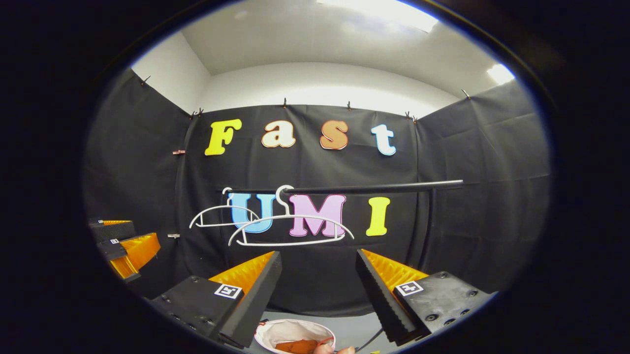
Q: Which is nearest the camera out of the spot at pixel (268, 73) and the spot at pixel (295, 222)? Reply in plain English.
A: From the camera's viewpoint, the closer of the spot at pixel (268, 73) and the spot at pixel (295, 222) is the spot at pixel (295, 222).
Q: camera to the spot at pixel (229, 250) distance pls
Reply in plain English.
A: Looking through the camera, the spot at pixel (229, 250) is about 34.4 inches away.
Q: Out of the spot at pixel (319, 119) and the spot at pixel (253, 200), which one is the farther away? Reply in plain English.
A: Of the spot at pixel (319, 119) and the spot at pixel (253, 200), the more distant from the viewpoint is the spot at pixel (319, 119).
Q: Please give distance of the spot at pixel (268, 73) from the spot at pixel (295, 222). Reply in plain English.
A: In the real scene, the spot at pixel (268, 73) and the spot at pixel (295, 222) are separated by 78.7 inches, point to point.
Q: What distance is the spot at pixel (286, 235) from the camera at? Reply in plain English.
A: The distance from the camera to the spot at pixel (286, 235) is 35.2 inches.
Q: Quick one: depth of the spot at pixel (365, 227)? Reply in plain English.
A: The spot at pixel (365, 227) lies at roughly 37.3 inches from the camera.
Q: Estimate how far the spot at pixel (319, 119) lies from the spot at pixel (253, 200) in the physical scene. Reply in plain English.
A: A string stretched from the spot at pixel (253, 200) to the spot at pixel (319, 119) would measure 31.1 inches.
